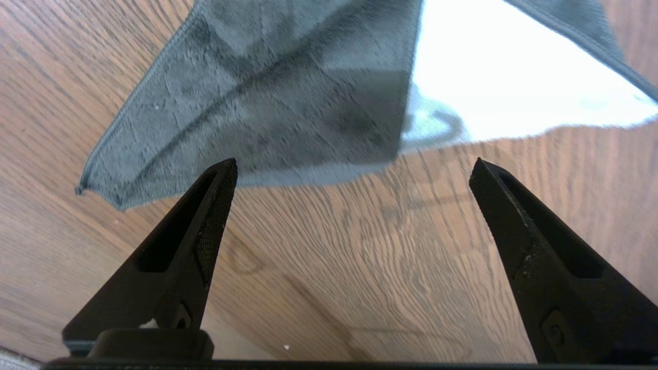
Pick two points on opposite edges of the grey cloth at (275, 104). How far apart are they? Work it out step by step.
True size ≈ 15.8 cm
Edge pixels: (124, 104), (404, 104)
Apparent size = 404 − 124 = 280 px
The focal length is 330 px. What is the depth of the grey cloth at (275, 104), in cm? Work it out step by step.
Distance = focal length × true size ÷ apparent size = 330 × 15.8 ÷ 280 = 18.6 cm
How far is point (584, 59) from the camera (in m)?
0.170
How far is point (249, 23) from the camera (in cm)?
15.9
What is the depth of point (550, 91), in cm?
18.2
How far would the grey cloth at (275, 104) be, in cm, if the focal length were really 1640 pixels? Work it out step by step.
Distance = focal length × true size ÷ apparent size = 1640 × 15.8 ÷ 280 = 92.5 cm
